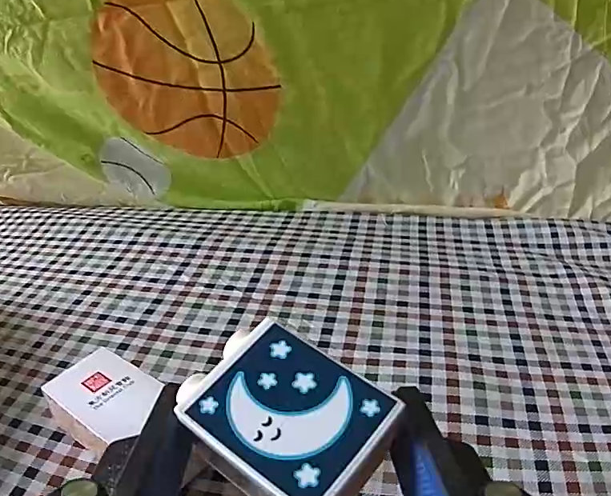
Question: How far is the moon-printed block at (291, 421) from me, looking through this camera?
(a) 4.7 centimetres
(b) 2.3 centimetres
(c) 18.8 centimetres
(d) 9.4 centimetres
Answer: d

Question: Quick check: how far is the spot at (230, 398) from the checkered cloth at (563, 361)?
(a) 31.1 centimetres
(b) 15.6 centimetres
(c) 22.0 centimetres
Answer: c

Question: What's the distance from my viewpoint to the checkered cloth at (563, 361)?
(a) 12.9 centimetres
(b) 24.4 centimetres
Answer: b

Question: From this vantage point, how far off is the spot at (172, 33)?
(a) 128.4 centimetres
(b) 66.4 centimetres
(c) 34.3 centimetres
(d) 248.5 centimetres
Answer: c

Question: Report the depth value at the spot at (300, 346).
(a) 6.9 centimetres
(b) 10.5 centimetres
Answer: b

Question: Where along the depth axis is the spot at (604, 462), counting from the camera?
(a) 42.3 centimetres
(b) 27.5 centimetres
(c) 17.9 centimetres
(d) 65.0 centimetres
Answer: c

Question: What's the distance from my viewpoint to the spot at (543, 325)?
(a) 27.6 centimetres
(b) 52.6 centimetres
(c) 14.5 centimetres
Answer: a

Question: Distance of the spot at (300, 346) relative to the moon-printed block at (291, 421)?
Answer: 1.8 centimetres.

